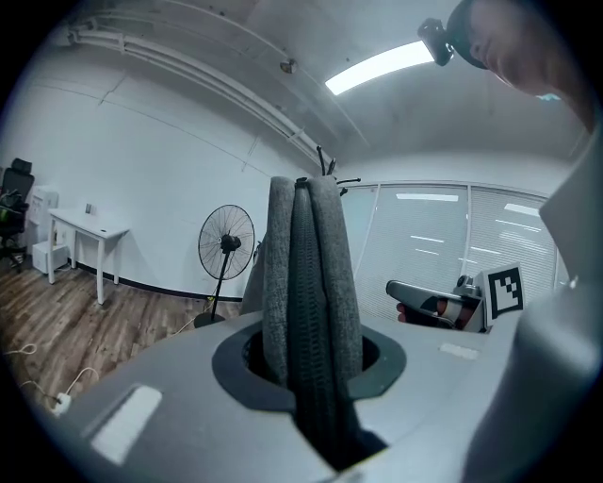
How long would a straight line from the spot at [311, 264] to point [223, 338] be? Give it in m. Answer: 0.06m
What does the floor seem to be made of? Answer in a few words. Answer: Wood or wood-look planks
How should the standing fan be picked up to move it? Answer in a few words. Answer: By its pole, keeping it upright
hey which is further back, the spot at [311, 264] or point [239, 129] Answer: point [239, 129]
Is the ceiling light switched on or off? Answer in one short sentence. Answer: The ceiling light is switched on.
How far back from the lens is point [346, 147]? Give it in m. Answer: 2.11m
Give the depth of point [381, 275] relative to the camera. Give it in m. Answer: 1.34m
